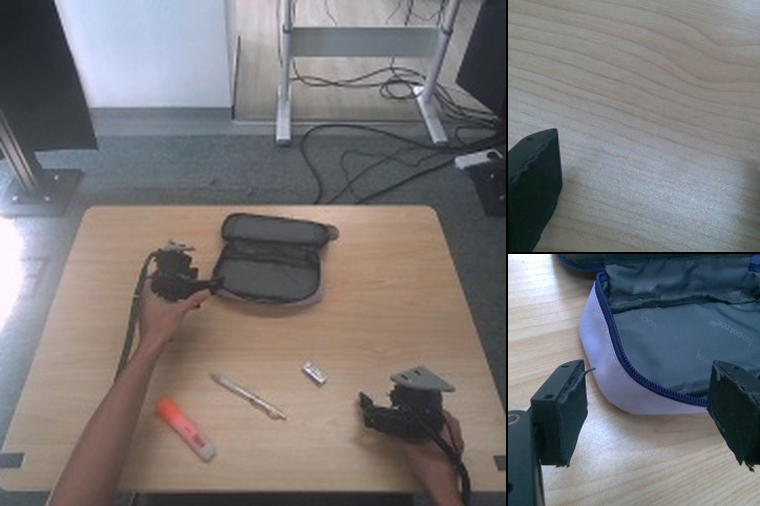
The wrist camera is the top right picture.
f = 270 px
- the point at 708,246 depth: 9.3 cm
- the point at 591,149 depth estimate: 11.2 cm
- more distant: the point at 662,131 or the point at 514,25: The point at 514,25
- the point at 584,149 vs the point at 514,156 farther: The point at 584,149
